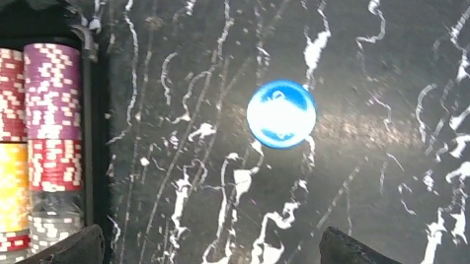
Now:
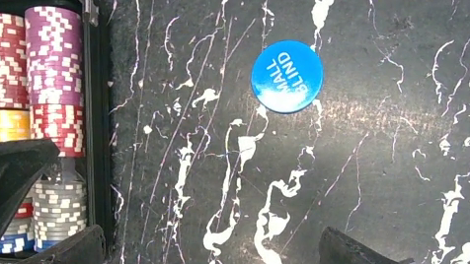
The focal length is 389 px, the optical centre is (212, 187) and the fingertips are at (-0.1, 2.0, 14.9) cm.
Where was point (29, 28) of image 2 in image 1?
[28, 63]
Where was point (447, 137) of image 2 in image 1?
[430, 173]
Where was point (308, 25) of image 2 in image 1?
[301, 65]
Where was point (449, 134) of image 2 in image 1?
[432, 170]
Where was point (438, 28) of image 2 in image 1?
[422, 72]
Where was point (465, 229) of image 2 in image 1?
[447, 258]
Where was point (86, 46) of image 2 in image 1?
[85, 82]
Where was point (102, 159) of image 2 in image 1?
[98, 188]
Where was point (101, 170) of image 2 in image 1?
[98, 200]
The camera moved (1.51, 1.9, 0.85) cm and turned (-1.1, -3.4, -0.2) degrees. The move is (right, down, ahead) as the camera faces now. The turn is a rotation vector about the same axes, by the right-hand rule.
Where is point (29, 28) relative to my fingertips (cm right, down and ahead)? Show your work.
Same point in image 1: (28, 63)
Lens distortion: too large to triangulate
Estimated depth ≈ 27.1 cm
Right of the camera ≈ -13.0 cm
Down from the camera ≈ -11.3 cm
From the fingertips = (right, down, depth) - fingertips = (-13.0, -11.3, 27.1) - (-0.1, 2.0, 14.9) = (-12.9, -13.3, 12.2) cm
Between the fingers? no
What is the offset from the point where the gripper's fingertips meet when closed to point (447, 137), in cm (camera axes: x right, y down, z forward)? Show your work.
Same point in image 1: (430, 173)
Lens distortion: small
Corrected for the turn = (430, 173) rotated by (1.1, 3.4, 0.2) degrees = (462, 166)
Shift in y = 166 - 137 = 29 px
Pixels from centre = 166 - 187 = -21 px
Depth = (focal length · move down - pixels from centre · move ahead) / shift = (389 · 1.9 - (-21) · 0.85) / 29 = (739.1 - (-17.85)) / 29 = 756.95 / 29 = 26.1 cm
Right of the camera ≈ 16.0 cm
Down from the camera ≈ -3.4 cm
From the fingertips = (right, down, depth) - fingertips = (16.0, -3.4, 26.1) - (-0.1, 2.0, 14.9) = (16.1, -5.4, 11.2) cm
Between the fingers? no
